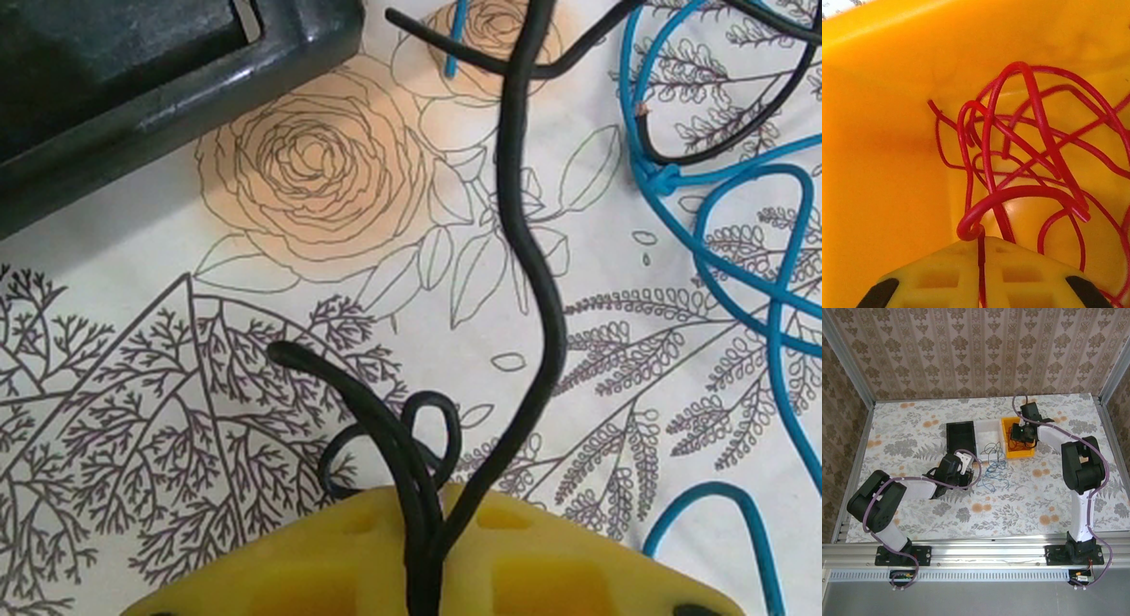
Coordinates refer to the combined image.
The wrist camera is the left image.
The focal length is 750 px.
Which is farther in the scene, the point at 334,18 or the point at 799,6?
the point at 799,6

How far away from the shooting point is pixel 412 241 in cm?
12.3

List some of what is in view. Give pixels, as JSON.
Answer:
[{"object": "black cable", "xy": [518, 231]}]

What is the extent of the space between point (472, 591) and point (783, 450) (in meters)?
0.082

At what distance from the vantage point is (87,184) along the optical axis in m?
0.088

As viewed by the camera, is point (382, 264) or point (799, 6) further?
point (799, 6)

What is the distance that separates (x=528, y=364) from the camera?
0.122 m

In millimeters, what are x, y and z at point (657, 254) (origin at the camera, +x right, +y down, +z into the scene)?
(43, -9, 132)

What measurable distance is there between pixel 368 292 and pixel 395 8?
0.044 meters

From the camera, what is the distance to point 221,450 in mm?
110

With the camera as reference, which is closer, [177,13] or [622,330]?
[177,13]

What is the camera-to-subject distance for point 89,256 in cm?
11.3

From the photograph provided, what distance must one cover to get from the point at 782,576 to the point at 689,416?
0.028m

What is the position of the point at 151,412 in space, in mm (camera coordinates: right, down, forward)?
(-37, 15, 109)

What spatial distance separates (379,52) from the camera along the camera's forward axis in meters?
0.130

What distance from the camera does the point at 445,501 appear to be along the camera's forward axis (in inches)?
3.48

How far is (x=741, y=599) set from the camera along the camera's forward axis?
4.73 inches

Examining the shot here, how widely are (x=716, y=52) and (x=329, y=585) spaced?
0.412 ft
